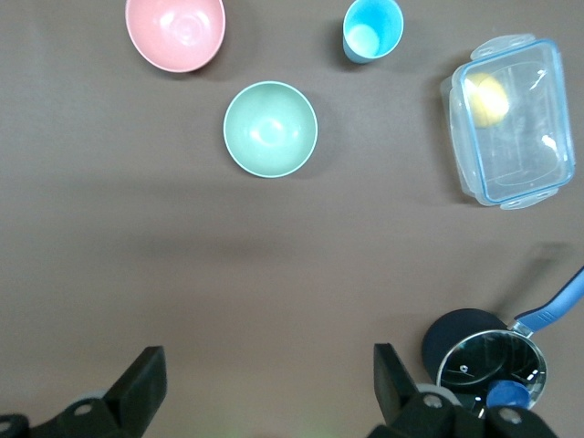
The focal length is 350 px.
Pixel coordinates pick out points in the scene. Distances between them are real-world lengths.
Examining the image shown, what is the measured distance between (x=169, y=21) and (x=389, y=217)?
1.479 feet

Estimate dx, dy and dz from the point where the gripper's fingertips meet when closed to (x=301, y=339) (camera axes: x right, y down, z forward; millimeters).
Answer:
(24, 154, 467)

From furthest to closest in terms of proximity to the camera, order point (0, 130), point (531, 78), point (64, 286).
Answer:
point (64, 286) → point (0, 130) → point (531, 78)

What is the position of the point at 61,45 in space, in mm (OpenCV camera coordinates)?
(-354, -267, 532)

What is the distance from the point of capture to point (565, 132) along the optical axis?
19.40 inches

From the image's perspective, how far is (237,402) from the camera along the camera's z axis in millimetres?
662

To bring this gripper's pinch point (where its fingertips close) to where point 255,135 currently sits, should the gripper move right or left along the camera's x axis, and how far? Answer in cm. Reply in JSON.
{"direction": "left", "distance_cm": 5.0}

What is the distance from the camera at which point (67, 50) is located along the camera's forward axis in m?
0.534

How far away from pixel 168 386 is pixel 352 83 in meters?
0.625

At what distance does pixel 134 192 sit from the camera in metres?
0.579

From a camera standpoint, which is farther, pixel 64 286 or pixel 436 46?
pixel 64 286

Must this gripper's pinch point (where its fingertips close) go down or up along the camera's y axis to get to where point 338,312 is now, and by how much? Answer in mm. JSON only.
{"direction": "down", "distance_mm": 102}

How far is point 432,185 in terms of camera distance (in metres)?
0.569

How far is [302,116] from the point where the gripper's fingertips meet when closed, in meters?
0.425

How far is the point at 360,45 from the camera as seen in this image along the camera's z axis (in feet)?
1.705

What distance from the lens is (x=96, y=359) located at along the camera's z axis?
0.647 metres

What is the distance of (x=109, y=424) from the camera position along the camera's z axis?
9.4 cm

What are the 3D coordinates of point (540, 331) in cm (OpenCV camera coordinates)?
(43.5, 19.7, 61.7)

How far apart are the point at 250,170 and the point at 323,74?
18.4cm

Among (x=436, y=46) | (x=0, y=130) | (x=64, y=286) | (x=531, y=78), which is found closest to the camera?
(x=531, y=78)

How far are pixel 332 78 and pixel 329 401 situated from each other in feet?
1.867

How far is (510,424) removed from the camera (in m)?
0.091

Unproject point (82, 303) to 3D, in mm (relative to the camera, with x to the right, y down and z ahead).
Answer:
(-377, 148, 623)

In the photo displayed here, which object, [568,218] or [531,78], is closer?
[531,78]

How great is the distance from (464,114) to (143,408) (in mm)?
504

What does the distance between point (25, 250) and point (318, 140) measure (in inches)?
21.04

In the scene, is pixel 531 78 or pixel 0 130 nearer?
pixel 531 78
